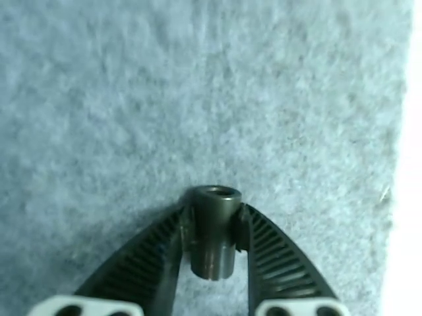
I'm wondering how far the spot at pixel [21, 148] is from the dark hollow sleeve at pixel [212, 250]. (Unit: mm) 78 mm.
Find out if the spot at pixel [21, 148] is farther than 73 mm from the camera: Yes.
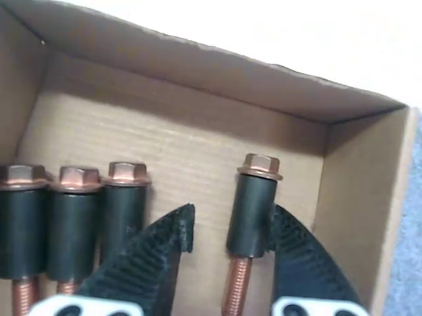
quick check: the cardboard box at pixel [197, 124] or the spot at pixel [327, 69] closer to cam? The spot at pixel [327, 69].
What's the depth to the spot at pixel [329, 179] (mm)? 146 mm.
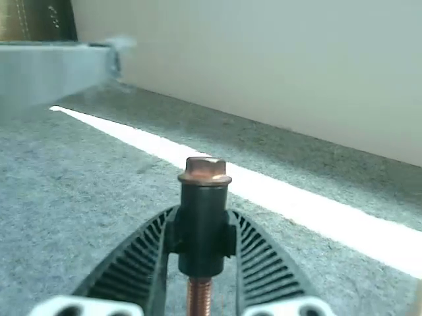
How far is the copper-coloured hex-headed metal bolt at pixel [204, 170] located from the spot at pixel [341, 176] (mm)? 310 mm.
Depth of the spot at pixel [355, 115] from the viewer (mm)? 426 mm.
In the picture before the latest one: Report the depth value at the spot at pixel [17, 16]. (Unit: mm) 102 mm.
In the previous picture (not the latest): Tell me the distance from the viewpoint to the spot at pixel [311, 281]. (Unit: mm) 87 mm.
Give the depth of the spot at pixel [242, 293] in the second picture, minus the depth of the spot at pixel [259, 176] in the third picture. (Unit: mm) -236 mm.
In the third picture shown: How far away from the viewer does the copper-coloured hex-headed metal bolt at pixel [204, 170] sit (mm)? 115 mm.
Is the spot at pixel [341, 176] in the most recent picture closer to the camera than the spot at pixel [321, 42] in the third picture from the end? No.
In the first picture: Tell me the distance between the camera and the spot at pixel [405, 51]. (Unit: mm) 132 mm.
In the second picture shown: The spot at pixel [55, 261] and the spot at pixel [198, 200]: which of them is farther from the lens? The spot at pixel [198, 200].
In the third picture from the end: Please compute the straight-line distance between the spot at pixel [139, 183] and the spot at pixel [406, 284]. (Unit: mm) 151 mm.
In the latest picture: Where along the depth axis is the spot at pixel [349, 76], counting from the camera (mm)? 409 mm.
